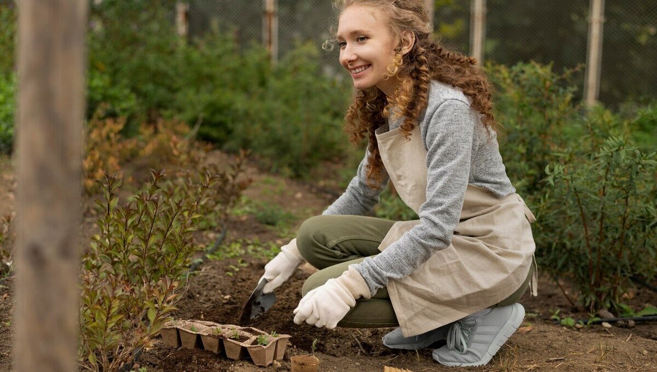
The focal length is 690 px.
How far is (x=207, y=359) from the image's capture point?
2.35 meters

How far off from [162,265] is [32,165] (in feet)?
4.67

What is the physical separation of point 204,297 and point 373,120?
1129mm

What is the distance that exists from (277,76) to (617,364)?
6.10m

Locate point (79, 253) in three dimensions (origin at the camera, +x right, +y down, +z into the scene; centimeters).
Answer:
(-84, 23, 232)

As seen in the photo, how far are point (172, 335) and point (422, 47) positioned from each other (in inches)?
54.6

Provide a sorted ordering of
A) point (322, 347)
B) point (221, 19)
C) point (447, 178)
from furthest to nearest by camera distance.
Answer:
point (221, 19) → point (322, 347) → point (447, 178)

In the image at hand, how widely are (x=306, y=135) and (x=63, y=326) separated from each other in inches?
200

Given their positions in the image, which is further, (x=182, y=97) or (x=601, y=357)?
(x=182, y=97)

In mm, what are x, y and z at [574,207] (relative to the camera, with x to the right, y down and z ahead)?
(1121, 99, 3152)

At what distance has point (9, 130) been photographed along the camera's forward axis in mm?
5996

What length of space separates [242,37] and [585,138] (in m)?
7.37

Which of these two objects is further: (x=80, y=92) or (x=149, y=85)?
(x=149, y=85)

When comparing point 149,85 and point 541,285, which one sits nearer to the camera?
point 541,285

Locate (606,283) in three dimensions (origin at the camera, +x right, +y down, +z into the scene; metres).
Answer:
(1.33, 0.47, 3.31)

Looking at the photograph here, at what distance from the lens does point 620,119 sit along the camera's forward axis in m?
5.50

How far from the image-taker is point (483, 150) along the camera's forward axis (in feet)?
8.29

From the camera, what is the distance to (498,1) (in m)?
10.7

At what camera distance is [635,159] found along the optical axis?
2928 mm

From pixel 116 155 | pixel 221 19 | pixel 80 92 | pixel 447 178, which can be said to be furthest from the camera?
pixel 221 19

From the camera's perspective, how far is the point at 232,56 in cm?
820

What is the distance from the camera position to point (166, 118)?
22.3 feet

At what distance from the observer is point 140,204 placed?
2645 millimetres
